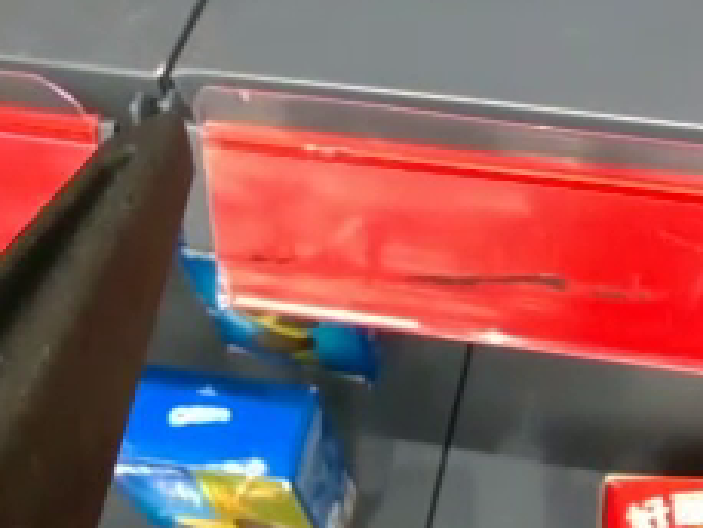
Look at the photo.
The estimated depth of the point at (87, 99) from the camera is 0.21 m.
Comparing the point at (274, 366) and the point at (471, 19), the smaller distance from the camera belongs to the point at (471, 19).
Looking through the camera, the point at (139, 4) is about 0.21 m away.
